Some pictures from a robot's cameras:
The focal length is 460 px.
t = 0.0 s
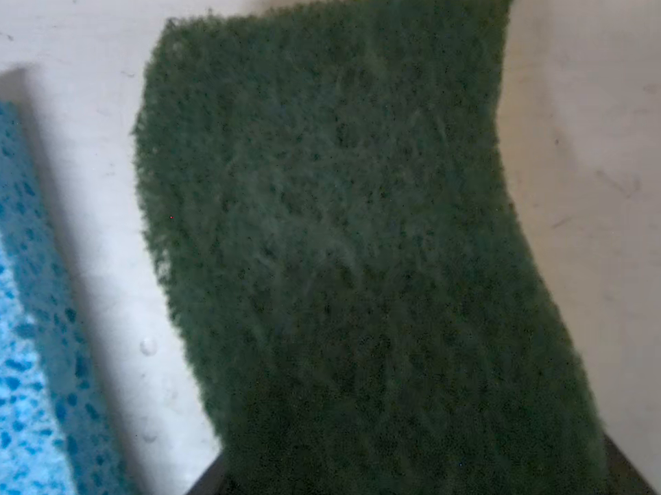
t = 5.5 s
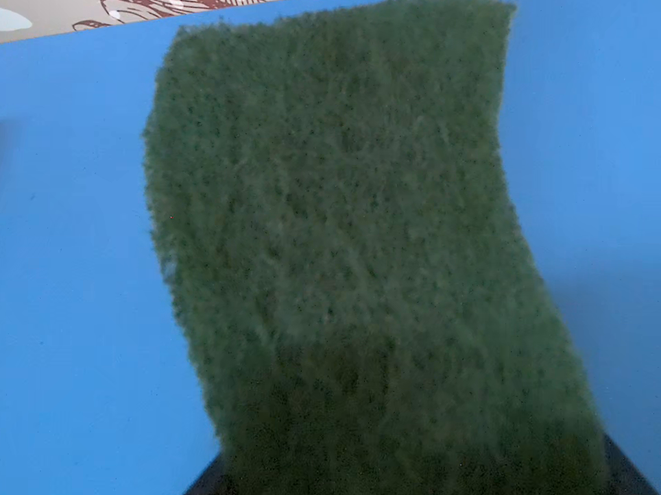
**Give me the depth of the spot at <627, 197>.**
11.3 cm

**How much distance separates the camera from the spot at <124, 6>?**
40.6 cm

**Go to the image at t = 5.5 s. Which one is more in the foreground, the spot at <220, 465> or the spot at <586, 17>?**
the spot at <220, 465>

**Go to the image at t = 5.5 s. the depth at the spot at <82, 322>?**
15.6 cm

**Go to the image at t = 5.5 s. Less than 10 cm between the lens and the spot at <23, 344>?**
nope

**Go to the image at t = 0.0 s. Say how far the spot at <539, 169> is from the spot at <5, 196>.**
11.2 cm

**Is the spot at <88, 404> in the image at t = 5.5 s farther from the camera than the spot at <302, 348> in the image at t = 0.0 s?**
yep

